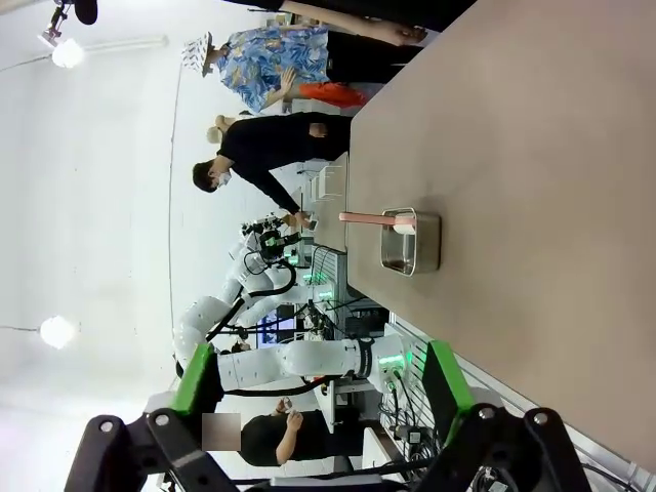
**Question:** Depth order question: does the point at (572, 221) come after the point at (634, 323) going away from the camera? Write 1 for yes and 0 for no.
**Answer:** 1

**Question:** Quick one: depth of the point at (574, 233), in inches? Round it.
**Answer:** 14

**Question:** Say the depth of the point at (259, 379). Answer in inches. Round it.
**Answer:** 41

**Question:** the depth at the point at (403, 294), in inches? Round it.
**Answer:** 33

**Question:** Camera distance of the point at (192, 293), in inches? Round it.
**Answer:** 176

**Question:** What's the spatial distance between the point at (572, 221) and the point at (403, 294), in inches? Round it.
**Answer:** 20

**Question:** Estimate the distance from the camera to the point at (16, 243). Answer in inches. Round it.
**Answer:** 148

